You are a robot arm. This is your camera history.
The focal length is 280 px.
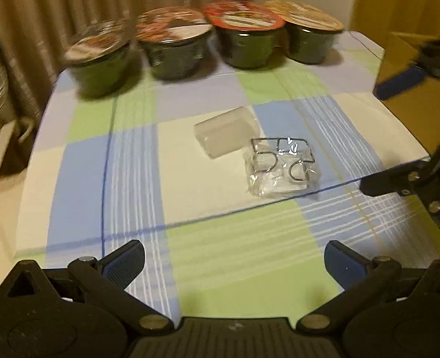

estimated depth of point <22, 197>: 30.7 cm
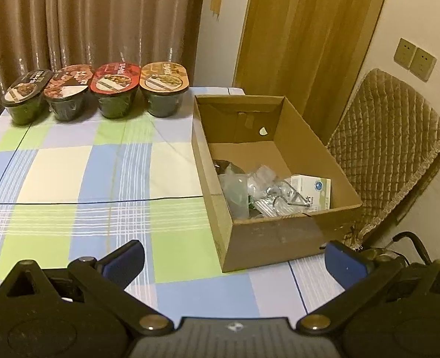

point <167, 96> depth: 64.4 cm
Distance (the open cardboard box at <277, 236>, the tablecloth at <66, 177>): 43.4 cm
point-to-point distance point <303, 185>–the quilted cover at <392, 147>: 51.5 cm
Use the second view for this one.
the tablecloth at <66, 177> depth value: 51.6 cm
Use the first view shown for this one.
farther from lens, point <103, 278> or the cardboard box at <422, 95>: the cardboard box at <422, 95>
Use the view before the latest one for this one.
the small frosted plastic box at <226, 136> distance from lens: 35.2 cm
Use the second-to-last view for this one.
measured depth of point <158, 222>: 28.6 cm
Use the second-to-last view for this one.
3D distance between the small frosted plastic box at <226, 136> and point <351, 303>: 30.2 cm
